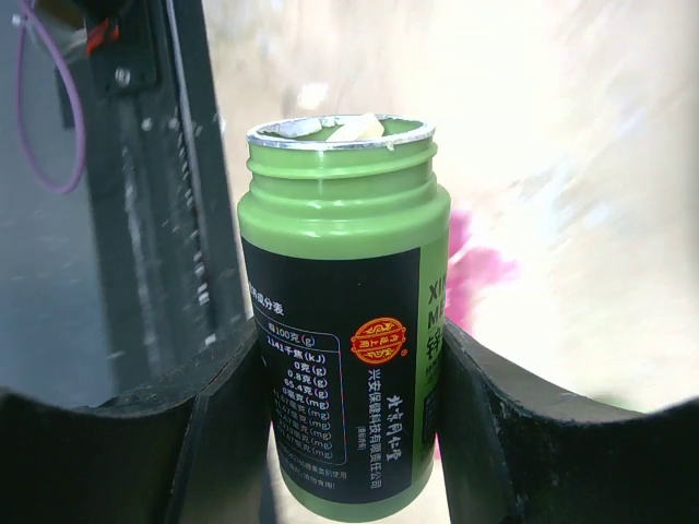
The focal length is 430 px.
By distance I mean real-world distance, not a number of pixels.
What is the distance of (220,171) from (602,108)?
34.0 cm

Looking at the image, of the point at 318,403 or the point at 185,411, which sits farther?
the point at 318,403

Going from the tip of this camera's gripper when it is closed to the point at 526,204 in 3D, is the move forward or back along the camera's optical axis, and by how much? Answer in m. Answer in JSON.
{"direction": "forward", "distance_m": 0.208}

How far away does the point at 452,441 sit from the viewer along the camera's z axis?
11.3cm

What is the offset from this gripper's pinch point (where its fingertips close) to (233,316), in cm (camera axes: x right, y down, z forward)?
(-11.8, 2.7, 26.2)

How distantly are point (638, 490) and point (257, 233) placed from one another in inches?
2.84

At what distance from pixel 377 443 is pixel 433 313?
0.035 m

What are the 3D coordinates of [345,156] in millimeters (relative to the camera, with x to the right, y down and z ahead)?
(-2, -20, 77)

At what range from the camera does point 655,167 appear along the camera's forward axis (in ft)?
1.109

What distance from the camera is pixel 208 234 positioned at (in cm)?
41.6

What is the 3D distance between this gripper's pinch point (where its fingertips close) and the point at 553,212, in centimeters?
26.9

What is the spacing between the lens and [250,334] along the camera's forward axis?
0.117 meters

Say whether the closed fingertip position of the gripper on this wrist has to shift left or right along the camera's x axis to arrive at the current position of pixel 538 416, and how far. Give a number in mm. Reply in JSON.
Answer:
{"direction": "right", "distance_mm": 28}

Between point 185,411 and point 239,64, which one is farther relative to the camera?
point 239,64

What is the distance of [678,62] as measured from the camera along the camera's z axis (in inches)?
13.19

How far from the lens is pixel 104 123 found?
429mm

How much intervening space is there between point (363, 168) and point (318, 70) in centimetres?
35.7

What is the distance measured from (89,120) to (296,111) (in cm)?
22.0

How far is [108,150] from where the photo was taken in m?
0.428

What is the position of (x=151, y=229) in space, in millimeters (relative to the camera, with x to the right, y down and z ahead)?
(-203, -38, 420)

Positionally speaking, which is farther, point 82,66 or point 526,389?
point 82,66

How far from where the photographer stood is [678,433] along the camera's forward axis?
40 mm

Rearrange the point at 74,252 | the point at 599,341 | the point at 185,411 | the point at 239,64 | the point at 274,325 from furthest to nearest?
the point at 74,252 > the point at 239,64 > the point at 599,341 > the point at 274,325 > the point at 185,411

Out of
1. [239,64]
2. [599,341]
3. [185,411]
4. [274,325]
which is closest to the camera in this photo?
[185,411]

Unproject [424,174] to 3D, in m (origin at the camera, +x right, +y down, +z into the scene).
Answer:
(0.013, -0.019, 0.086)

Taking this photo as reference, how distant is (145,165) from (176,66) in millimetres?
103

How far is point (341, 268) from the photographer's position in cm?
8.3
